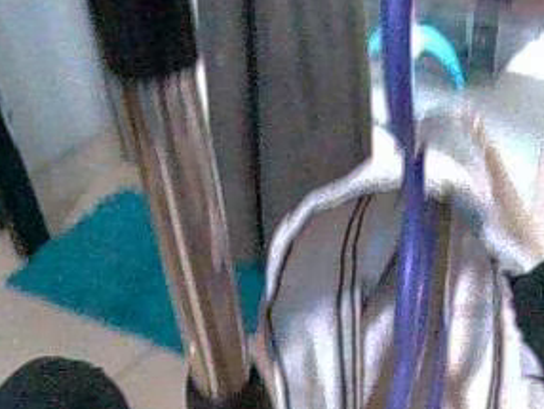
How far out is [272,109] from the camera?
1.007 metres

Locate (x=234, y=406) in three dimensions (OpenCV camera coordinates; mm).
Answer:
(-12, 69, 257)

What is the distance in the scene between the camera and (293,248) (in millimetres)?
235

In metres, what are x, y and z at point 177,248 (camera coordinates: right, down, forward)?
(-0.028, 0.013, 0.229)

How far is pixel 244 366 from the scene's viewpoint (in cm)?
25.2

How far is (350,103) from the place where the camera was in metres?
0.953

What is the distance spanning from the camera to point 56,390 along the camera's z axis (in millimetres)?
88

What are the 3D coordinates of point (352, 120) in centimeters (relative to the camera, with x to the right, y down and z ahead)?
(10.0, -10.0, 96.6)

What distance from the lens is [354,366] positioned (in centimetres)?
27.1

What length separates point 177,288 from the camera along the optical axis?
0.236 metres

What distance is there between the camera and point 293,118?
3.243 feet

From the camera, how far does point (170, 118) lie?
20.8cm
